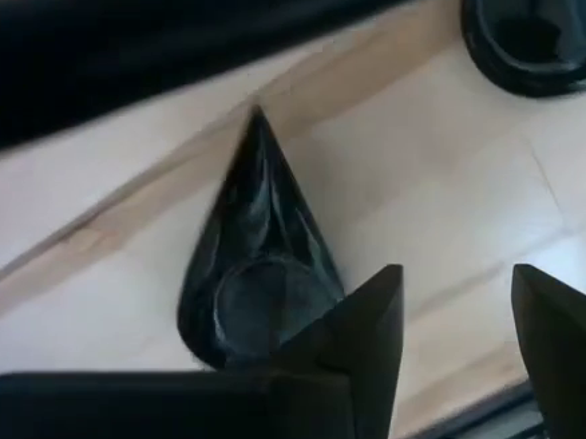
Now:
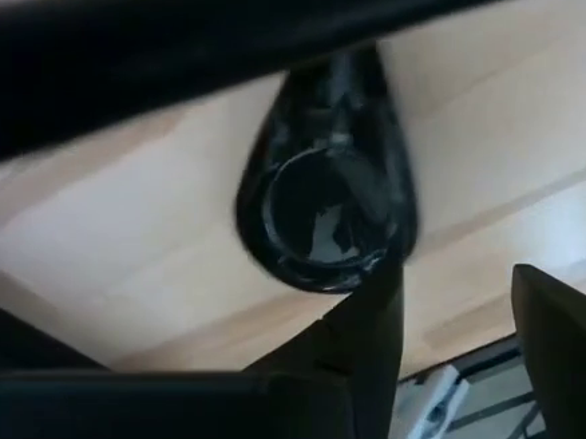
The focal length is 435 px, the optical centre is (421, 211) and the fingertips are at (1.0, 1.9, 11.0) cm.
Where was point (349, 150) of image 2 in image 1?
[284, 256]
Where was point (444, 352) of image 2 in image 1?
[409, 427]
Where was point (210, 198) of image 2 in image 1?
[157, 310]
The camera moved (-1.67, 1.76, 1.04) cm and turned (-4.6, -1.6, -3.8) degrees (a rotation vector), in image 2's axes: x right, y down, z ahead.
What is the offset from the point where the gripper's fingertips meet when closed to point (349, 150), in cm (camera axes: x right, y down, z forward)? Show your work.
In image 1: (284, 256)
Lens distortion: small
Corrected for the turn = (284, 256) rotated by (4.6, 1.6, 3.8) degrees = (296, 212)
Shift in y = 212 − 150 = 62 px
Pixels from centre = 212 − 211 = 1 px
Depth = (focal length × move down − pixels from centre × move ahead) / shift = (435 × 1.76 − 1 × 1.04) / 62 = (765.6 − 1.04) / 62 = 764.56 / 62 = 12.3 cm
Right of the camera = (x − centre x) × depth / focal length = (349 − 421) × 12.3 / 435 = -2.0 cm
Down from the camera = (y − centre y) × depth / focal length = (150 − 211) × 12.3 / 435 = -1.7 cm
Offset = (right, down, depth) − fingertips = (-2.0, -1.7, 12.3) − (1.0, 1.9, 11.0) = (-3.0, -3.6, 1.3) cm
Would closing now pinch that exact spot? no
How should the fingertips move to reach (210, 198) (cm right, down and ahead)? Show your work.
In image 1: (157, 310)
Lens distortion: small
Corrected for the turn = (157, 310) rotated by (4.6, 1.6, 3.8) degrees = (172, 256)
Shift in y = 256 − 198 = 58 px
Pixels from centre = 256 − 211 = 45 px
Depth = (focal length × move down − pixels from centre × move ahead) / shift = (435 × 1.76 − 45 × 1.04) / 58 = (765.6 − 46.8) / 58 = 718.8 / 58 = 12.4 cm
Right of the camera = (x − centre x) × depth / focal length = (210 − 421) × 12.4 / 435 = -6.0 cm
Down from the camera = (y − centre y) × depth / focal length = (198 − 211) × 12.4 / 435 = -0.4 cm
Offset = (right, down, depth) − fingertips = (-6.0, -0.4, 12.4) − (1.0, 1.9, 11.0) = (-7.0, -2.3, 1.4) cm
Would closing now pinch that exact spot? no
